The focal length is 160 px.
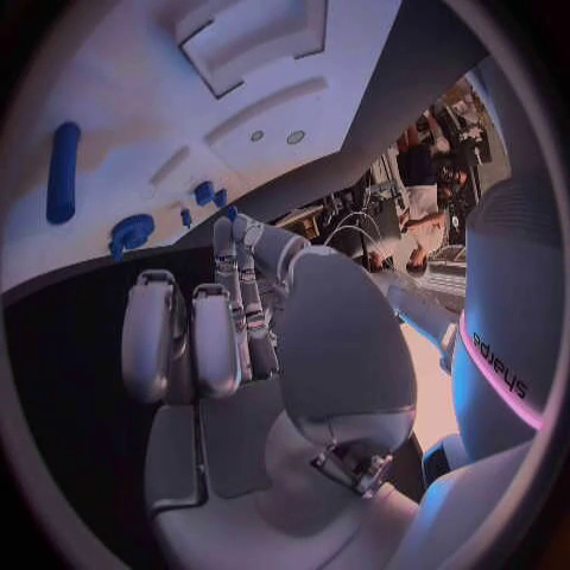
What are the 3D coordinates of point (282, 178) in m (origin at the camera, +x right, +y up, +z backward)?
(0.002, 0.156, -0.269)

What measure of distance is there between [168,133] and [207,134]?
0.033m

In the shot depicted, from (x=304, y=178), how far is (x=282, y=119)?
211 millimetres

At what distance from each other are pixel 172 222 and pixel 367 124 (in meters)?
0.317

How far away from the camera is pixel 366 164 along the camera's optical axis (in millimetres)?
349

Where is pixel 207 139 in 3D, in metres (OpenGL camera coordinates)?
(-0.063, 0.099, -0.106)

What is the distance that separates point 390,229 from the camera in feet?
4.194

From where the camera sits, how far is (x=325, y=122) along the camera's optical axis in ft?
0.472

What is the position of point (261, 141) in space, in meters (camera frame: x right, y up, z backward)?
(-0.020, 0.118, -0.140)

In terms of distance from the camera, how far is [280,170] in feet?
0.755

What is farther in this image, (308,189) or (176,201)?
(308,189)

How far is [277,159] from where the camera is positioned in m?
0.191

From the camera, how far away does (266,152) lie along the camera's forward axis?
16.4 centimetres

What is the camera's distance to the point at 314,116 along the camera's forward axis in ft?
0.423

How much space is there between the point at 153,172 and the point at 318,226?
1777mm

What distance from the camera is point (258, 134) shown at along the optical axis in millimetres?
127

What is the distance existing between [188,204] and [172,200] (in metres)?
0.032

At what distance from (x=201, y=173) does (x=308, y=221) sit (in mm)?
1787

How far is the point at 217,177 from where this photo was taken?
16.8 centimetres

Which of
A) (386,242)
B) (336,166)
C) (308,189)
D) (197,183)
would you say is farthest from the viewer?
(386,242)

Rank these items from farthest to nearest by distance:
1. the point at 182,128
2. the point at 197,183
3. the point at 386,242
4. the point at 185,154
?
the point at 386,242
the point at 197,183
the point at 185,154
the point at 182,128

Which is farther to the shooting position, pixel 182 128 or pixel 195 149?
pixel 195 149

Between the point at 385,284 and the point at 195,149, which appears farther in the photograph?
the point at 385,284
